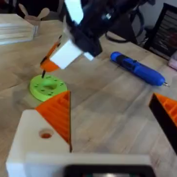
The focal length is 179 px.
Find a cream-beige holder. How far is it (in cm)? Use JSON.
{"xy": [30, 23], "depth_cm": 64.6}
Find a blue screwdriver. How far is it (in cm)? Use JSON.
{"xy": [138, 70], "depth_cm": 62.5}
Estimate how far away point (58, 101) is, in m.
0.146
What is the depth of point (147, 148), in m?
0.385
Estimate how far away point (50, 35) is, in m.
0.737
